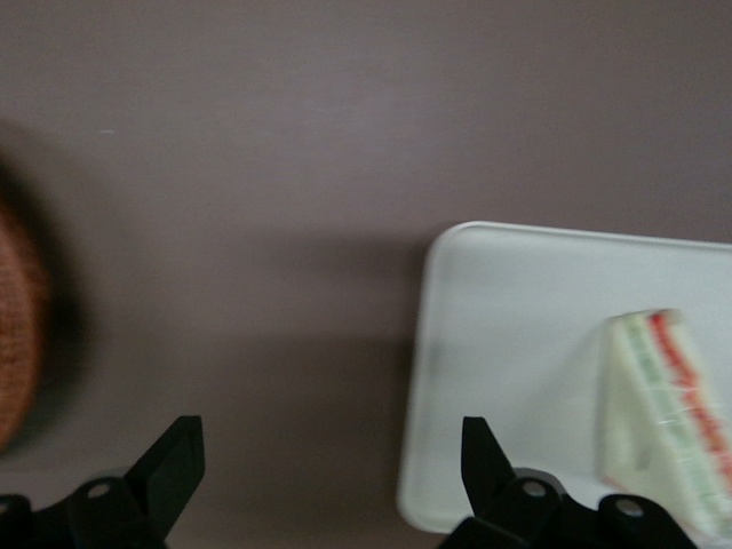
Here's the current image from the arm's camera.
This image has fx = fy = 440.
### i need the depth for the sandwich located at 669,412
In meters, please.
Approx. 0.291 meters

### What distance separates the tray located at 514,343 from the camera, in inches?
Approx. 13.7 inches

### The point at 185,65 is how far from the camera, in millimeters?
Approx. 308 millimeters

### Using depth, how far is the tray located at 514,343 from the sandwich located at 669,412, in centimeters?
Approx. 10.8 centimeters

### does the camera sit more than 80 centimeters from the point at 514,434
No

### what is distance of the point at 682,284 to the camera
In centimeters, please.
Approx. 33.4 centimeters

